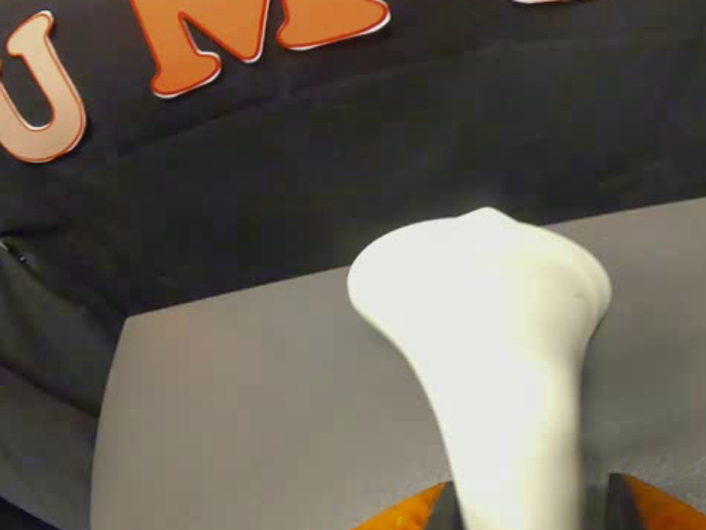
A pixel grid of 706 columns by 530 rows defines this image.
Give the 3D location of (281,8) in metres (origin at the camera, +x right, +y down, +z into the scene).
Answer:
(-0.155, -0.442, 0.641)

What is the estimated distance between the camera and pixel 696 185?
77.4cm

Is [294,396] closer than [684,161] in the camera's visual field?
Yes

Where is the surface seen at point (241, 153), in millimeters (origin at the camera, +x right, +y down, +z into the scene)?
(-217, -225, 838)

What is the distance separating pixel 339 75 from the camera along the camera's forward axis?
0.715 metres

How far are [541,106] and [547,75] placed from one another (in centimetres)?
6.6

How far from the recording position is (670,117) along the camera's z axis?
2.225ft

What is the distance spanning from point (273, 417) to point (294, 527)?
6.2cm

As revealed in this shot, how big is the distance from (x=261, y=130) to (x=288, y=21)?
22.1 centimetres

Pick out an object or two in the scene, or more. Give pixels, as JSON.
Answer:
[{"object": "white plastic garment steamer", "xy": [500, 397]}]

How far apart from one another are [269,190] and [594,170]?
0.608 metres

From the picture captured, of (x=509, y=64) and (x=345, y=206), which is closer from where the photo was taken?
(x=509, y=64)

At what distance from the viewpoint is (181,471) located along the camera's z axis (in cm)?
22.2

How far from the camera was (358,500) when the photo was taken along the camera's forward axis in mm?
184

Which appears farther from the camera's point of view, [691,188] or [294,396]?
[691,188]

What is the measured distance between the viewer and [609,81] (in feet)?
2.142

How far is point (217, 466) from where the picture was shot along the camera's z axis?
0.713 ft

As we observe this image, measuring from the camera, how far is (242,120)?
78.6 cm
